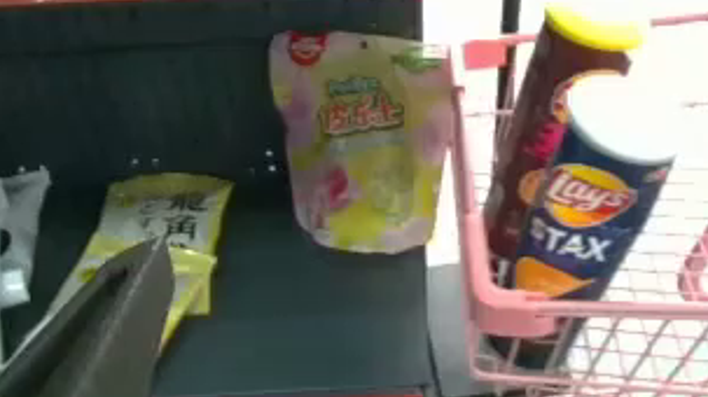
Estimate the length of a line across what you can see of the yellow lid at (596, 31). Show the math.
Physical size ~ 6.0 cm
Opposite edges: (545, 19), (641, 42)
Apparent size = sqrt((641 - 545)**2 + (42 - 19)**2) = 99 px
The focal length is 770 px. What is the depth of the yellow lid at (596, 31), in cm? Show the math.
Depth = focal length * physical size / apparent size = 770 * 6.0 / 99 = 46.7 cm
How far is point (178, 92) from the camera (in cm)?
74.3
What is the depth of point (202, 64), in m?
0.721
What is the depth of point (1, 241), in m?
0.727
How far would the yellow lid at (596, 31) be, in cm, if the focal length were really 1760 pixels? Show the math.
Depth = focal length * physical size / apparent size = 1760 * 6.0 / 99 = 106.7 cm
